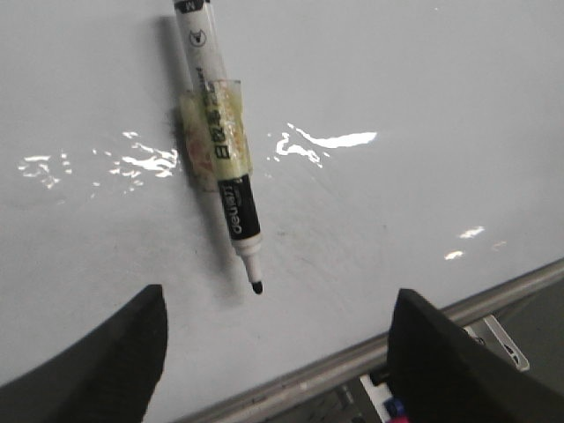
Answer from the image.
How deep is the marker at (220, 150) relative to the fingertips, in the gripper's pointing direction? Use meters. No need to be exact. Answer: 0.08 m
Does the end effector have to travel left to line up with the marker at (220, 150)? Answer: yep
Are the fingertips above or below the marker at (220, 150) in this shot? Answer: below
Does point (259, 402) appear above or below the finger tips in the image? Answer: below
